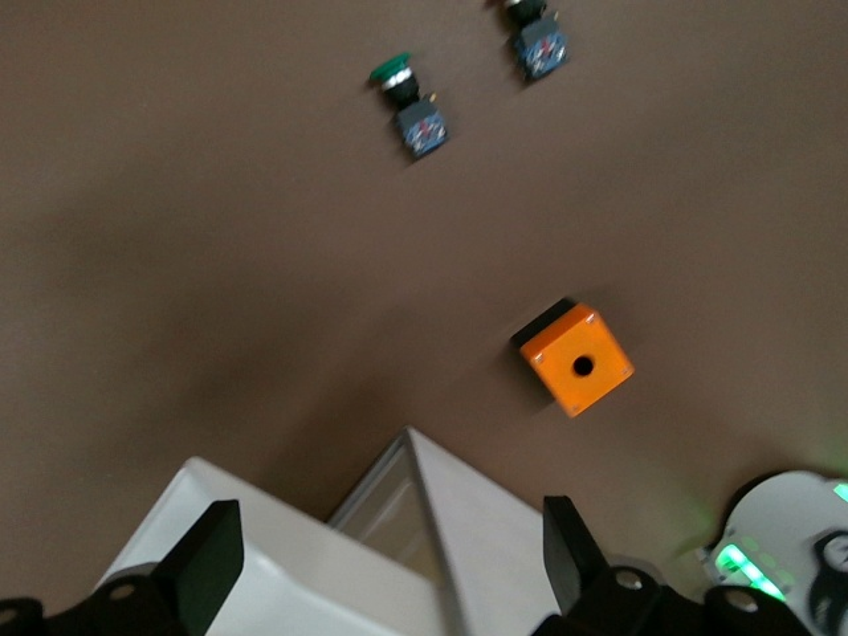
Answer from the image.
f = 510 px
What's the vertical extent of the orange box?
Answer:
6.1 cm
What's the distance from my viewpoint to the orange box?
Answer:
46.6 cm
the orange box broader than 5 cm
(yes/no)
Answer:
yes
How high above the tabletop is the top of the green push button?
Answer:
3.1 cm
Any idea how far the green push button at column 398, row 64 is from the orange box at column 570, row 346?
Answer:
28.2 cm
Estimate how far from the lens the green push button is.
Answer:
41.0 cm
